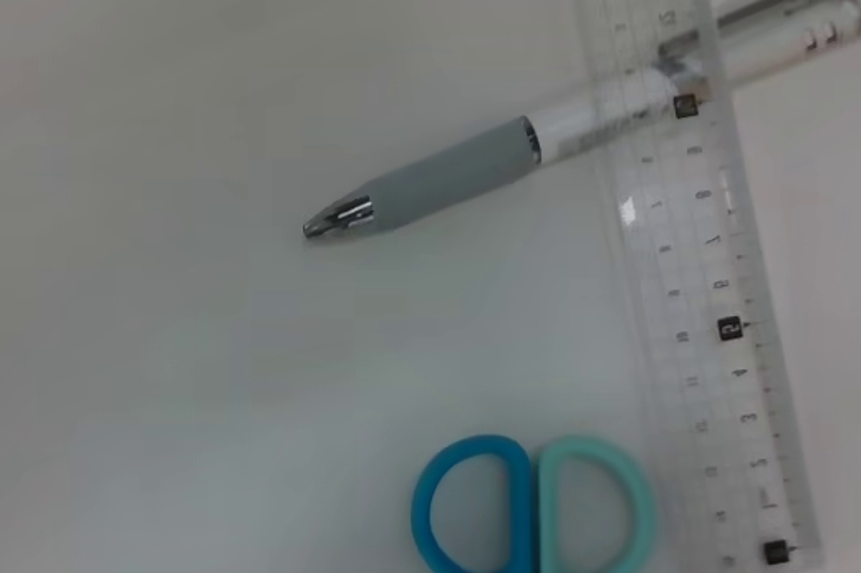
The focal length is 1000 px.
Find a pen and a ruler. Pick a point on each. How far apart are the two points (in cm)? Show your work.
Pen: pixel (769, 37), depth ≈ 23.0 cm
Ruler: pixel (731, 476), depth ≈ 22.2 cm
Difference across the image ≈ 10.0 cm
Depth difference = 23.0 − 22.2 = 0.8 cm
Distance = √(difference across the image² + depth difference²) = √(10.0² + 0.8²) = 10.0 cm
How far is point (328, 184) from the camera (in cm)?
23.2
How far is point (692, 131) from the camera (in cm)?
22.8
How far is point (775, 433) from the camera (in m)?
0.222
